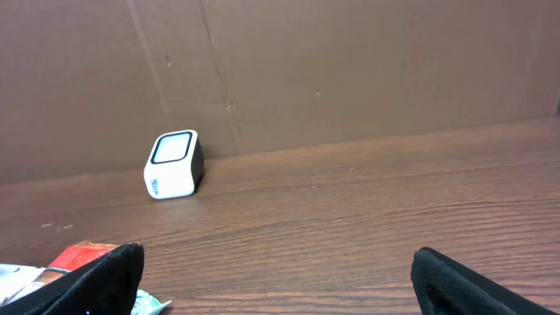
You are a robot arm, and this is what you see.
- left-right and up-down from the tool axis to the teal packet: left by 5 inches, down by 8 inches
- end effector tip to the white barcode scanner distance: 18 inches
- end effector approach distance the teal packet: 6 inches
